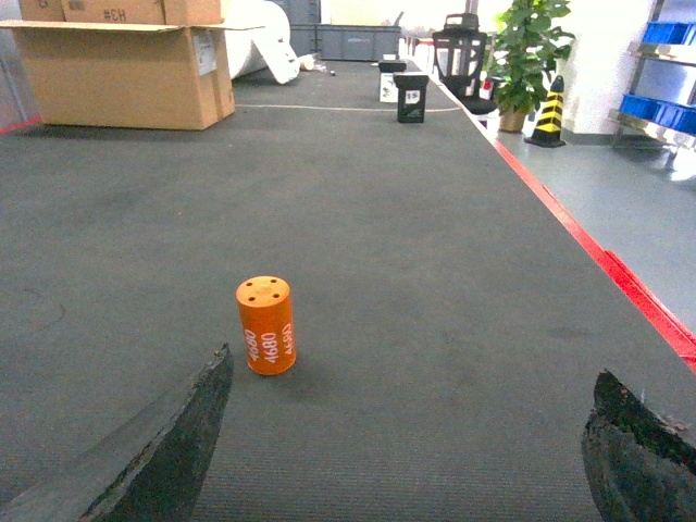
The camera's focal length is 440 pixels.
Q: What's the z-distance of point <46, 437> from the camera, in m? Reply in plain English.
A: Point <46, 437> appears at a camera distance of 0.338 m.
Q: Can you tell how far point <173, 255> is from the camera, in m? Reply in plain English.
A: The z-distance from the camera to point <173, 255> is 0.587 m.
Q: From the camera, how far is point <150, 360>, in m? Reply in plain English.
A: The depth of point <150, 360> is 0.412 m.
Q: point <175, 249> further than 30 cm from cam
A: Yes
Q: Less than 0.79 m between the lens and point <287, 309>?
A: Yes
